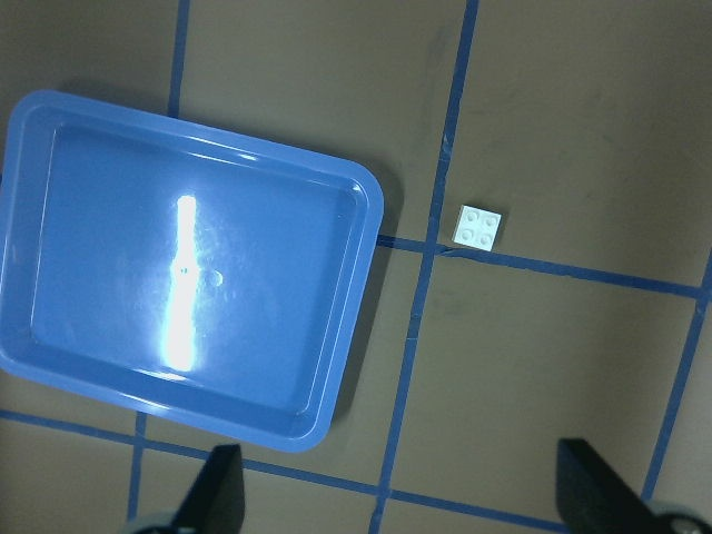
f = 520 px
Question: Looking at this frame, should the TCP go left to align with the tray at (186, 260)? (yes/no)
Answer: yes

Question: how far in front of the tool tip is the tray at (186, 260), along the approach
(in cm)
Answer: 32.5 cm

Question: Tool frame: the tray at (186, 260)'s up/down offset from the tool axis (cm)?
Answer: up 2.8 cm

